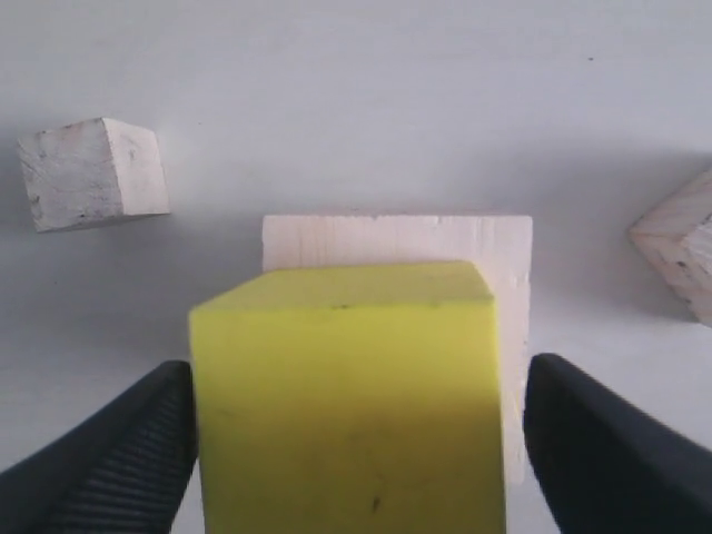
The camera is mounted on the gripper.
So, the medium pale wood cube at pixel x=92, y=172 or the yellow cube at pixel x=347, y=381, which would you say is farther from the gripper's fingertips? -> The medium pale wood cube.
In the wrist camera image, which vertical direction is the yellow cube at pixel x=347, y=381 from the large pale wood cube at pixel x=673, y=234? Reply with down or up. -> Down.
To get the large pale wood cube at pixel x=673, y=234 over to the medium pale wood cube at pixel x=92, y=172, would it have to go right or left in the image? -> Left.
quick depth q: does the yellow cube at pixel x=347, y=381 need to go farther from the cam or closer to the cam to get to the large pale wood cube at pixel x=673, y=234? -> Farther.
